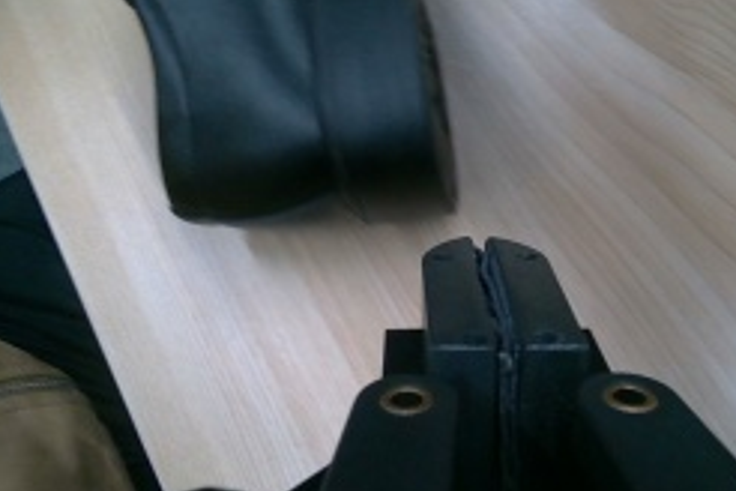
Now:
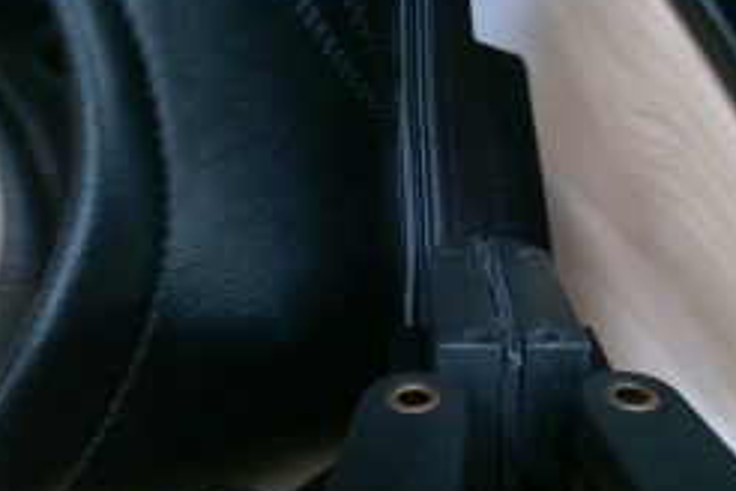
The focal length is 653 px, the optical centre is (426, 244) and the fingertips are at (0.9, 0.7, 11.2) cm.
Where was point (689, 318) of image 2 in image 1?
[720, 107]
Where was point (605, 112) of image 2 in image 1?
out of view
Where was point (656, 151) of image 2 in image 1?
out of view
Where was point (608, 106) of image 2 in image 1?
out of view
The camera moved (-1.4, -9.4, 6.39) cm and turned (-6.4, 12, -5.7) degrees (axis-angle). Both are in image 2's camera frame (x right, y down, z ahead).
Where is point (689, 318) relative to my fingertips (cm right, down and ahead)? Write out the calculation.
Same point in image 1: (720, 107)
Lens distortion: small
Without the rotation = (720, 107) rotated by (6.4, -12, 5.7) degrees = (588, 64)
Parallax in y = 64 - 318 = -254 px
Pixels from centre = 64 - 244 = -180 px
Depth = (focal length · move down - pixels from centre · move ahead) / parallax = (653 · (-9.4) - (-180) · 6.39) / (-254) = (-6138.2 - (-1150.2)) / (-254) = -4988 / (-254) = 19.6 cm
Right of the camera = (x - centre x) · depth / focal length = (689 - 426) · 19.6 / 653 = 7.9 cm
Down from the camera = (y - centre y) · depth / focal length = (318 - 244) · 19.6 / 653 = 2.2 cm
From the fingertips = (right, down, depth) - fingertips = (7.9, 2.2, 19.6) - (0.9, 0.7, 11.2) = (7.0, 1.5, 8.4) cm
Would the fingertips close on that exact spot? no
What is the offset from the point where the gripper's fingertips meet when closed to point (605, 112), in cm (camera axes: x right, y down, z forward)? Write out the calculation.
Same point in image 1: out of view, so can't triangulate
Depth ≈ 20.4 cm
Right of the camera = (x - centre x) · depth / focal length = (605 - 426) · 20.4 / 653 = 5.6 cm
Down from the camera = (y - centre y) · depth / focal length = (112 - 244) · 20.4 / 653 = -4.1 cm
From the fingertips = (right, down, depth) - fingertips = (5.6, -4.1, 20.4) - (0.9, 0.7, 11.2) = (4.7, -4.8, 9.2) cm
Would the fingertips close on that exact spot? no
